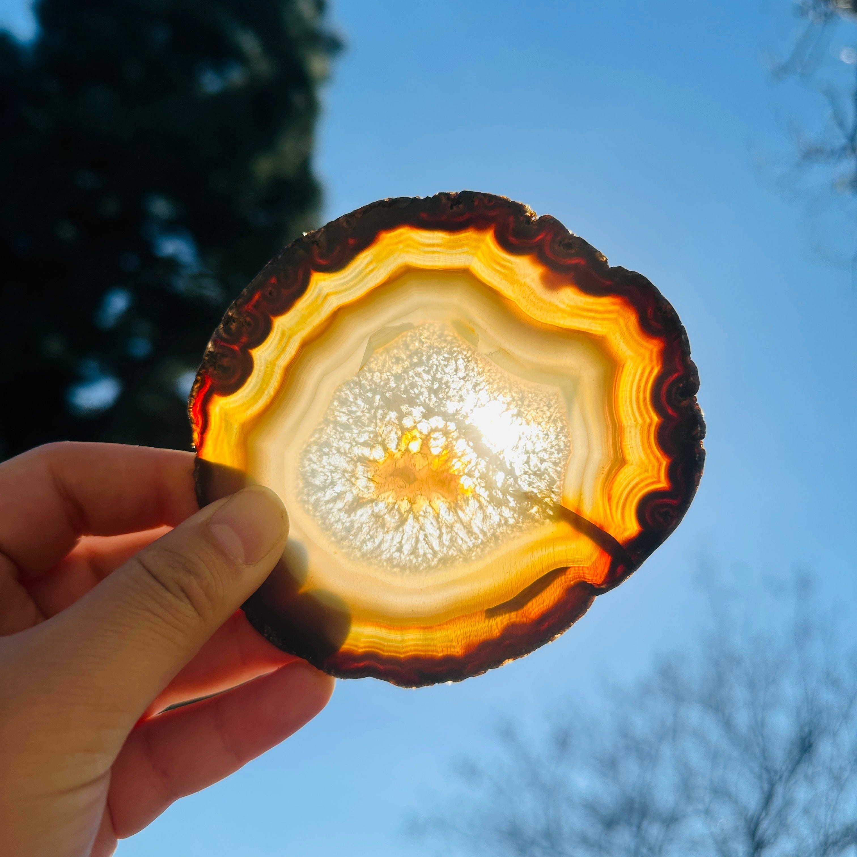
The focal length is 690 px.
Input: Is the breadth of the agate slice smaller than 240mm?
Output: yes
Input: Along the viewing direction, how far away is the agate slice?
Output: ~139mm
